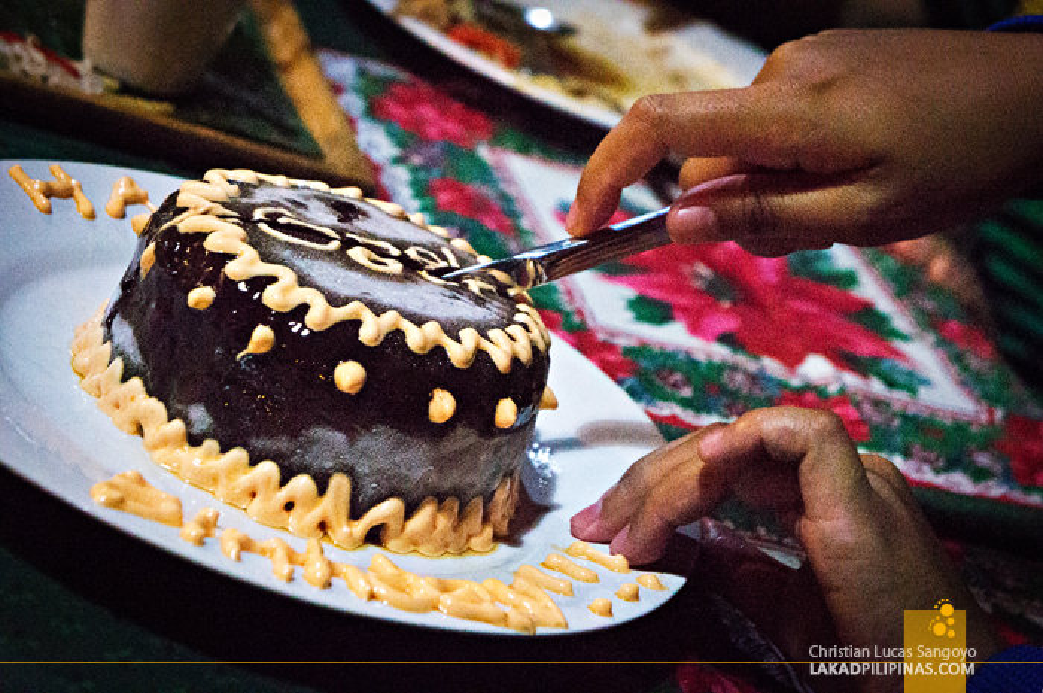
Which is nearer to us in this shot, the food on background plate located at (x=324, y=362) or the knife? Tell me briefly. That's the food on background plate.
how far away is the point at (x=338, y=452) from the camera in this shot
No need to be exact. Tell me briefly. I'd say 41 cm.
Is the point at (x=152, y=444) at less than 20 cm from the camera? No.
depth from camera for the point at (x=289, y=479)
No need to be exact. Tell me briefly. It's 40 cm away.
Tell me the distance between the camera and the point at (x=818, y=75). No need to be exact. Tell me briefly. Close to 43 cm.
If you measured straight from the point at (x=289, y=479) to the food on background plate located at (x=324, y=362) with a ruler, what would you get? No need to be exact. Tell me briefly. Straight line: 4 cm.
